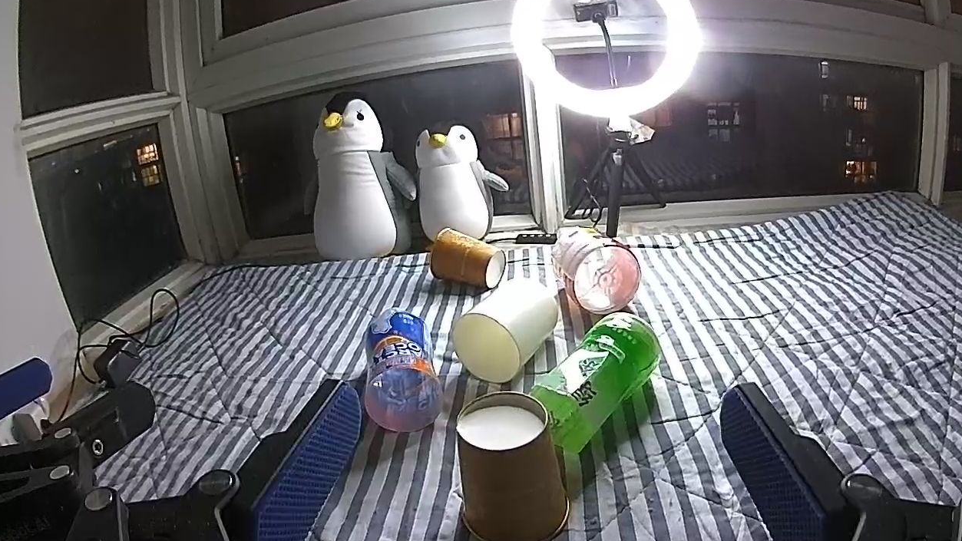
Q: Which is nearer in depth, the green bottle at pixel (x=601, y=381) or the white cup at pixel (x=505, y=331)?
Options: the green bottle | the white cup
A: the green bottle
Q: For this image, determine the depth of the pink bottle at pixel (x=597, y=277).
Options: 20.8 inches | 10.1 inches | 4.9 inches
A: 20.8 inches
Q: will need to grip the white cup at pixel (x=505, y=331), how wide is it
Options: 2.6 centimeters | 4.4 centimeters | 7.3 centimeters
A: 7.3 centimeters
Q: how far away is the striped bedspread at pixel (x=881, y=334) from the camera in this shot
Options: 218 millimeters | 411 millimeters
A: 411 millimeters
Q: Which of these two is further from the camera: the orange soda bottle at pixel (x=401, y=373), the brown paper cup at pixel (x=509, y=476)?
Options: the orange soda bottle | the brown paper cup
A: the orange soda bottle
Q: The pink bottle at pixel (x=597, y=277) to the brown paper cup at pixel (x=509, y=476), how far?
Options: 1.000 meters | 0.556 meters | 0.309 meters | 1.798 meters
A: 0.309 meters
